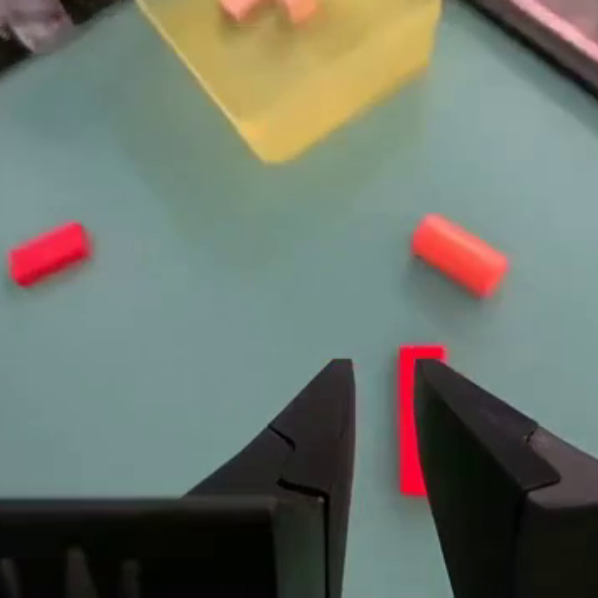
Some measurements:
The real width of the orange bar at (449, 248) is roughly 3.0 cm.
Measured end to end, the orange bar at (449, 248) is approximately 6.4 cm.
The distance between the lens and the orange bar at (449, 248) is 35.8 cm.
